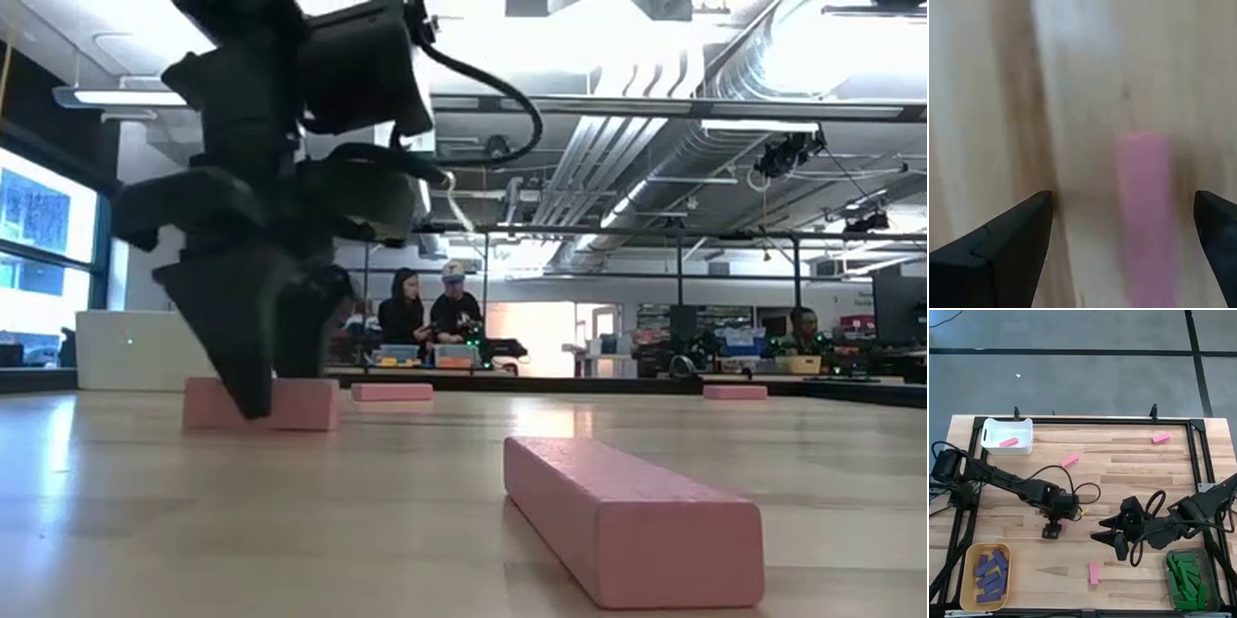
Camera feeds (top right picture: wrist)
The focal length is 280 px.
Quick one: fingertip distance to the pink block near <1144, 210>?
1 centimeter
